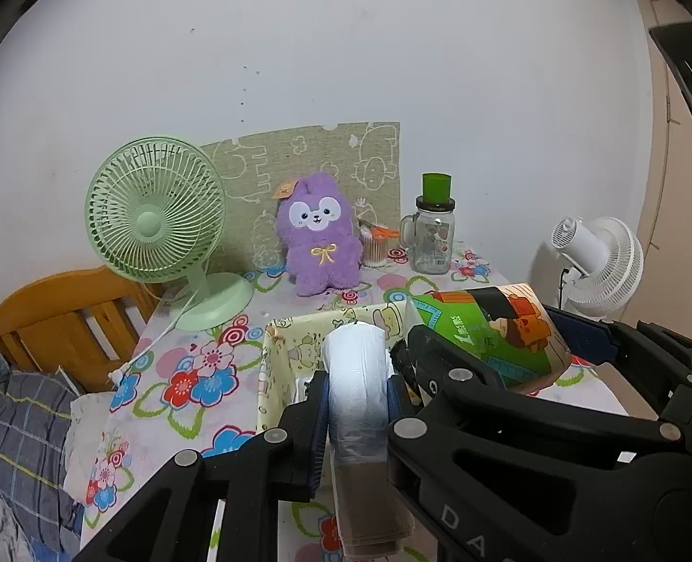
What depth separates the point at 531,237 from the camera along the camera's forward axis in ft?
2.380

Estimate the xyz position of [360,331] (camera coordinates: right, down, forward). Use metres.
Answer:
(0.006, 0.022, 0.127)

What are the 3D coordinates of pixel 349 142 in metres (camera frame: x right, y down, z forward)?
(0.004, -0.273, 0.539)

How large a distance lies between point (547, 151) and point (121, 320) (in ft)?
3.868

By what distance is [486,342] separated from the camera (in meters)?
0.112

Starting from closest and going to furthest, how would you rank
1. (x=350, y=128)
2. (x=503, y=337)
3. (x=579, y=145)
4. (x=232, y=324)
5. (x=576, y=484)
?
(x=576, y=484)
(x=503, y=337)
(x=232, y=324)
(x=350, y=128)
(x=579, y=145)

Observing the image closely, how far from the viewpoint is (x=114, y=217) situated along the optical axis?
0.994 ft

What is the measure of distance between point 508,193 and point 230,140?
0.648 m

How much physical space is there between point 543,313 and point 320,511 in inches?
9.82

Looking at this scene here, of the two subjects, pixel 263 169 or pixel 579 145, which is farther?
pixel 579 145

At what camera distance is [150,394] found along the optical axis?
33.8 centimetres

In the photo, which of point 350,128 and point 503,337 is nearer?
point 503,337

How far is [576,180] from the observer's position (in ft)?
2.145

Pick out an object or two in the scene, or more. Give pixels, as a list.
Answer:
- wooden bed headboard [59,324]

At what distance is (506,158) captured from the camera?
60.0cm

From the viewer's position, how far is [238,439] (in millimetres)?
284

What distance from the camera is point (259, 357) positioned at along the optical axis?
0.400 metres

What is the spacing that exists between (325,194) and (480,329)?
0.459 metres
